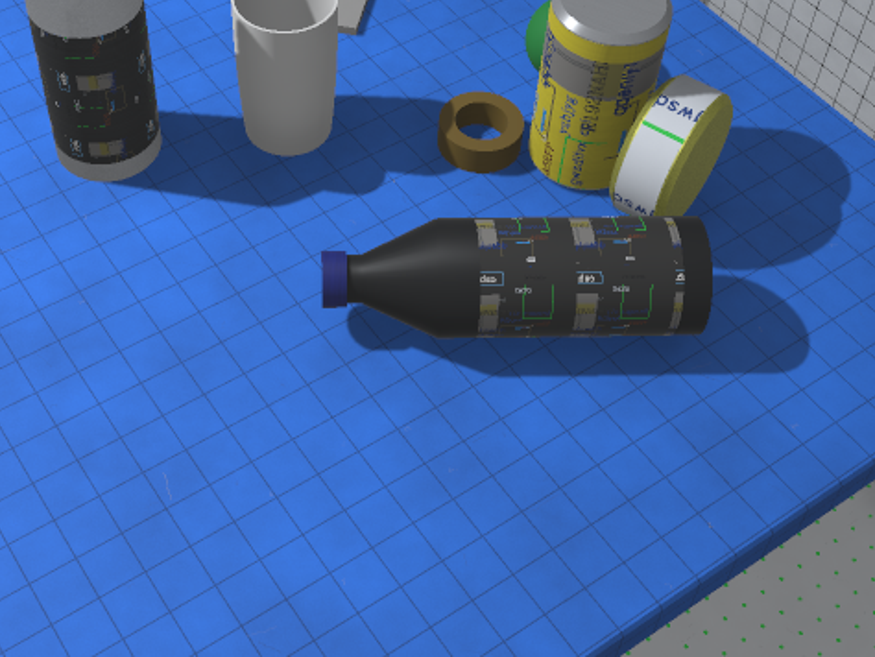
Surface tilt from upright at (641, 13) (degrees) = 90
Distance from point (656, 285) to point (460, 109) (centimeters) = 19
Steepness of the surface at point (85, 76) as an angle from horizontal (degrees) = 90
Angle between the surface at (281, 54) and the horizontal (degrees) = 90
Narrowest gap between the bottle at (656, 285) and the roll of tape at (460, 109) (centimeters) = 7
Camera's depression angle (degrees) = 53
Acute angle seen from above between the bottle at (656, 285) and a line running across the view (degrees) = 4
